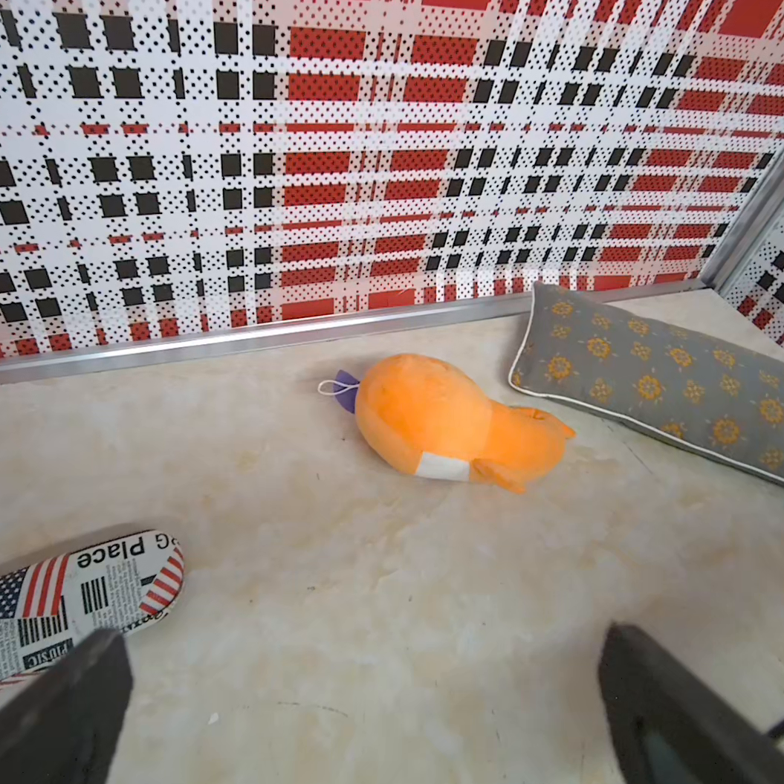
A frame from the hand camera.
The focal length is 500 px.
- How much is the width of the orange plush whale (cm)? Round it. Number only.
= 8
- Along whichever side is longest, how long is the orange plush whale (cm)? Round it. Number only.
= 18
- Depth-wise, the orange plush whale or the grey flowered cushion: which comes first?
= orange plush whale
